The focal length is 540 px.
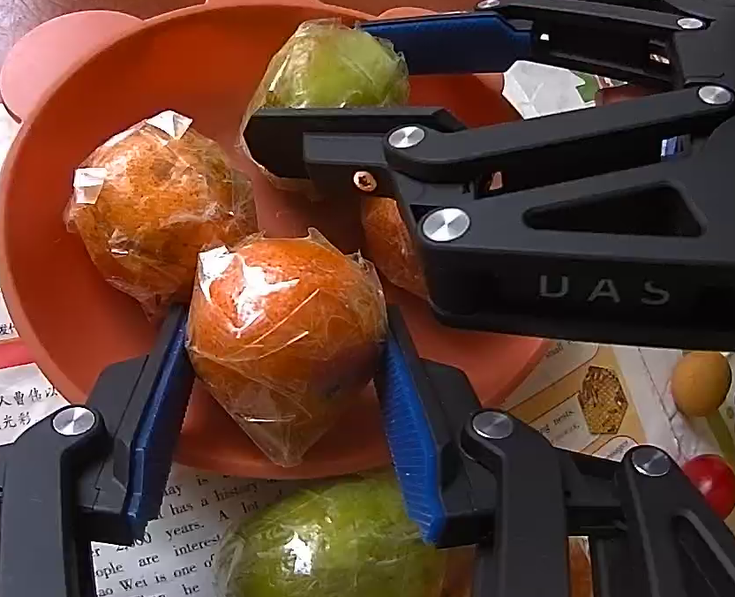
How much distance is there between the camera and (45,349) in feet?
0.32

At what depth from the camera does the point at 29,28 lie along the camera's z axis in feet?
0.48

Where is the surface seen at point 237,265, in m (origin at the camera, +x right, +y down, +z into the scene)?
(-0.025, -0.006, 0.103)

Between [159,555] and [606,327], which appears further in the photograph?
[159,555]

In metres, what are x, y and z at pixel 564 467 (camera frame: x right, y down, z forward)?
(0.033, 0.029, 0.083)

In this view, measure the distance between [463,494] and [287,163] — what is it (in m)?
0.09

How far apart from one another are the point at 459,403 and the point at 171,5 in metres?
0.17

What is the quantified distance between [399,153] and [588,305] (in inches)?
1.73

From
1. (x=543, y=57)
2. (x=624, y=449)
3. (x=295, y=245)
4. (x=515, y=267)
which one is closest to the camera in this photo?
(x=515, y=267)

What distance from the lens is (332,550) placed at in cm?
9.6

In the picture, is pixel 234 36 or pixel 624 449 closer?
pixel 234 36

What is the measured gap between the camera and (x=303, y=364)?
0.10m

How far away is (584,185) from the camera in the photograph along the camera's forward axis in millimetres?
76

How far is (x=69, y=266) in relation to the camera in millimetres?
114

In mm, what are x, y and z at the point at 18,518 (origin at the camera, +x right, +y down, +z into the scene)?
(-42, 31, 56)

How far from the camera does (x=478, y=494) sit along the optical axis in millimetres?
75

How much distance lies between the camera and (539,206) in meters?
0.08

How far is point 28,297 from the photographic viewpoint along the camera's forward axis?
0.327 ft

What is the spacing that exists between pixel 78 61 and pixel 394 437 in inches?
4.70

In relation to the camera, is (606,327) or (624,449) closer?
(606,327)

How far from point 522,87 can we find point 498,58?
7.3 centimetres

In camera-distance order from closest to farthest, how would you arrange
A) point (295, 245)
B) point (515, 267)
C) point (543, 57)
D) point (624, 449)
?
point (515, 267)
point (295, 245)
point (543, 57)
point (624, 449)

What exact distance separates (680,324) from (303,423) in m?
0.07
